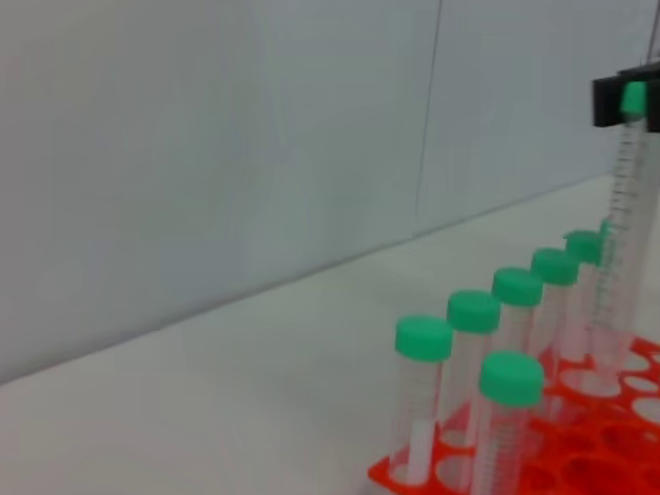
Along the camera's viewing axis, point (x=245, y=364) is 52.7 centimeters out.
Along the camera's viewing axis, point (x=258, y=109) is 57.0 centimeters out.
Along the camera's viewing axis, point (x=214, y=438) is 45.4 centimeters out.
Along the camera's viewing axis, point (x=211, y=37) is 52.4 centimeters out.
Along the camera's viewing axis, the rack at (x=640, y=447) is 39.2 centimeters out.
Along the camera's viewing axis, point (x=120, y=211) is 51.8 centimeters out.
